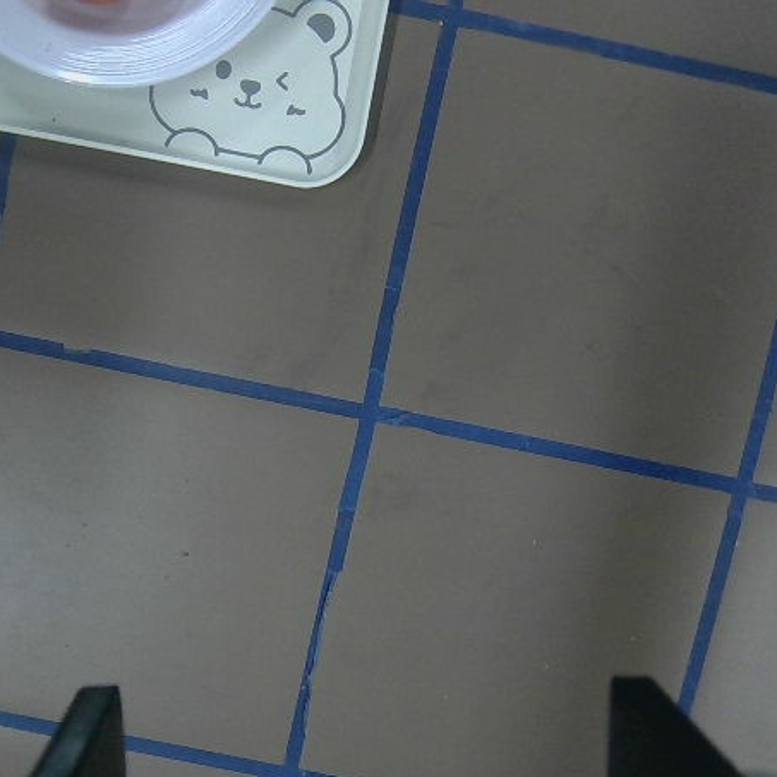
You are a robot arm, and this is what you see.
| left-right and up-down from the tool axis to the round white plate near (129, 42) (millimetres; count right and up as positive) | -113, 236 |
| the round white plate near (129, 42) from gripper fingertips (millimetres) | 419 |
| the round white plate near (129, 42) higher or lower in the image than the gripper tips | higher |
